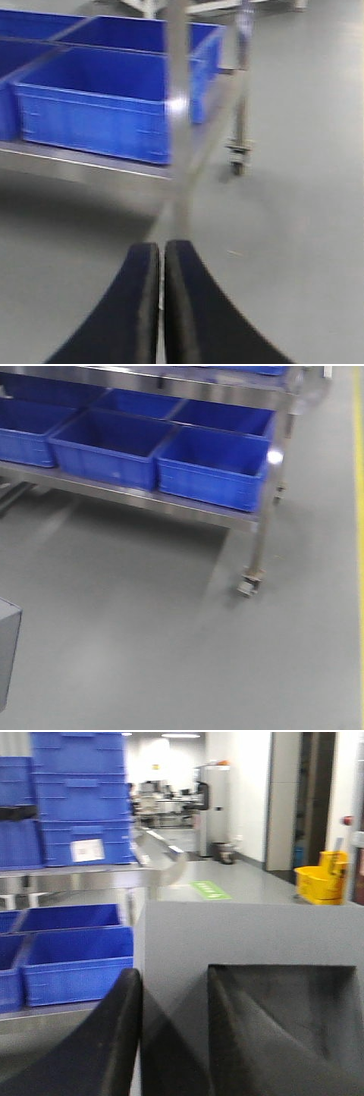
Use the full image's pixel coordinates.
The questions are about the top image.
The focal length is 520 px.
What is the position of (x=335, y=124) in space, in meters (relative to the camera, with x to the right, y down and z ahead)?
(0.667, -0.253, 2.329)

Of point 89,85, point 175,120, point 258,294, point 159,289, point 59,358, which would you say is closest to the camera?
point 59,358

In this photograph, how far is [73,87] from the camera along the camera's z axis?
5.062 ft

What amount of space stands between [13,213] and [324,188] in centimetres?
107.7

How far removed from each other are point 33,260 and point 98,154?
1.474 feet

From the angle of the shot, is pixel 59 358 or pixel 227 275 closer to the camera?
pixel 59 358

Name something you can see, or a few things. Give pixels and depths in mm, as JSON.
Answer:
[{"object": "blue bin", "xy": [105, 97], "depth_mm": 1214}]

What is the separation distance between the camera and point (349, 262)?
5.097 ft

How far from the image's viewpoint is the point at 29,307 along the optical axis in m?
1.397

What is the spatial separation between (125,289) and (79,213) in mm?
1697

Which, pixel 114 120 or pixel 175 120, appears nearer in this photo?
pixel 175 120

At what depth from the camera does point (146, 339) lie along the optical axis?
8.0cm

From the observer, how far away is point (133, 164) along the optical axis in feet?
4.129

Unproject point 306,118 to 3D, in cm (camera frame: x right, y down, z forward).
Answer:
(55.6, -28.8, 238.0)

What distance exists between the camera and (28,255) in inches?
61.88

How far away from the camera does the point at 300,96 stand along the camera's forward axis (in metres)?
2.590

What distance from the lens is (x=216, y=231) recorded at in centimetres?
167.1

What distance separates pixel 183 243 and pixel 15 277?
1473mm
